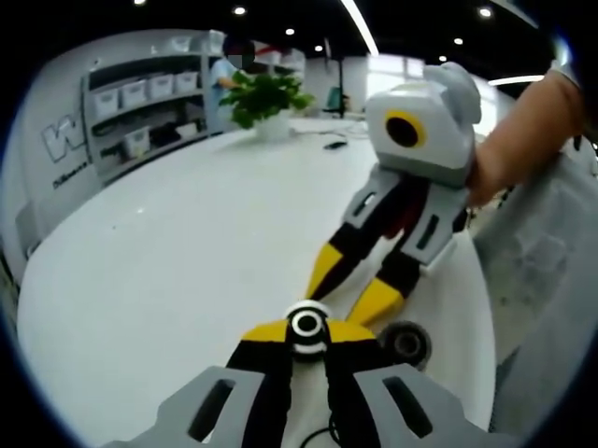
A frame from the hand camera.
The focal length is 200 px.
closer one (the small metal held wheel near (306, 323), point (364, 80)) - The small metal held wheel near (306, 323).
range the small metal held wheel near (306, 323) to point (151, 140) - 2.496 m.
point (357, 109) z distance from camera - 4.238 m.
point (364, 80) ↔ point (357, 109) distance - 0.851 m.
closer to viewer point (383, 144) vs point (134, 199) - Point (383, 144).
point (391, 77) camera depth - 3.440 m.
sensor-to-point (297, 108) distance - 0.667 m.
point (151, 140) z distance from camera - 1.578 m.
